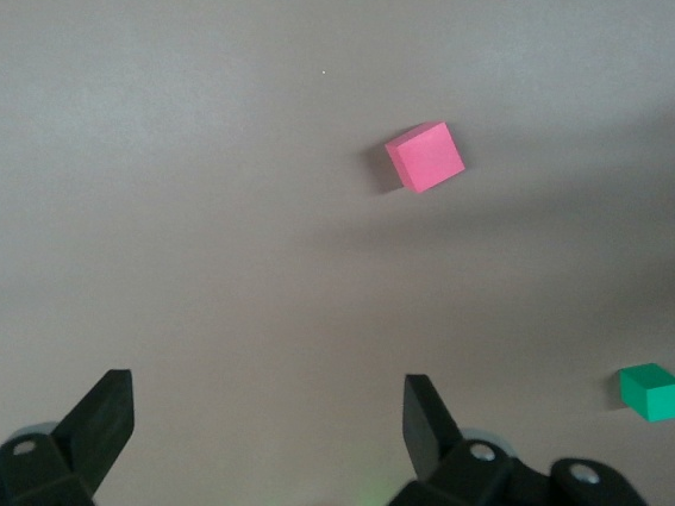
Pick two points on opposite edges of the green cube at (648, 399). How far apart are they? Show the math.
Actual size ≈ 7.3 cm
Edge pixels: (646, 365), (650, 421)
Apparent size = √((650 - 646)² + (421 - 365)²) = 56 px
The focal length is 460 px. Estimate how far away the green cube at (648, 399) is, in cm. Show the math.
Distance from the camera = focal length × actual size / apparent size = 460 × 7.3 / 56 = 60.0 cm
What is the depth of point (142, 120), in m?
0.554
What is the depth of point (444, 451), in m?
0.113
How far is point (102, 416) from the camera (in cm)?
12.8
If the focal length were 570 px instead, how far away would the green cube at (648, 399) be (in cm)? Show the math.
Distance from the camera = focal length × actual size / apparent size = 570 × 7.3 / 56 = 74.3 cm
